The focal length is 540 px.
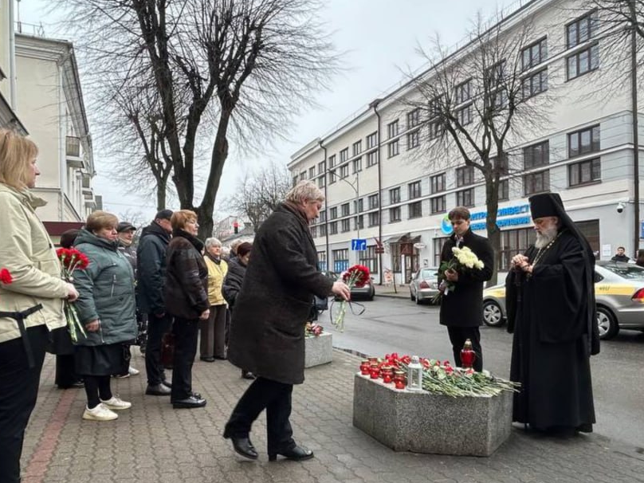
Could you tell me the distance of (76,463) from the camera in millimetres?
3648

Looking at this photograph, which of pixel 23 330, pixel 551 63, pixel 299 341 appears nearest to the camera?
pixel 23 330

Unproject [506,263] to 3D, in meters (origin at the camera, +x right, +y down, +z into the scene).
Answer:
(10.52, 1.28, 30.48)

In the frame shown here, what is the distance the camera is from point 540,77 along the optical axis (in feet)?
96.9

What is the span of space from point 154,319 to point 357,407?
253 centimetres

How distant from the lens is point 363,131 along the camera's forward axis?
49.7m

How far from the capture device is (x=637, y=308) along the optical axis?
31.0 feet

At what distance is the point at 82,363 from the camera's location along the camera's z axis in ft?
15.0

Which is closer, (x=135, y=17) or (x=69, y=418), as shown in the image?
(x=69, y=418)

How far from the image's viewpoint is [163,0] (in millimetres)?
12694

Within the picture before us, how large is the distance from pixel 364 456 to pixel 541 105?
28657 millimetres

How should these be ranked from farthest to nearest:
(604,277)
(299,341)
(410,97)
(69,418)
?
(410,97), (604,277), (69,418), (299,341)

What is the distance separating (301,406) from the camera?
522 centimetres

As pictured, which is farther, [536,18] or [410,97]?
[410,97]

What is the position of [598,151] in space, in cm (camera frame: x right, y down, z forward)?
(1325, -425, 2580)

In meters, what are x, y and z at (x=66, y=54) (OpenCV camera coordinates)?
(-11.70, -8.52, 25.49)

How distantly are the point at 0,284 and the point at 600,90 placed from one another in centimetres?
2757

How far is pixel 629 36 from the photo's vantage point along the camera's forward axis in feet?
52.2

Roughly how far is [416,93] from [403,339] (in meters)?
30.5

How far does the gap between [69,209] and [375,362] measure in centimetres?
2917

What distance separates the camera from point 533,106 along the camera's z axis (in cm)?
2796

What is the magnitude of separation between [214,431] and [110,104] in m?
11.6

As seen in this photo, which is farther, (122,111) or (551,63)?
(551,63)
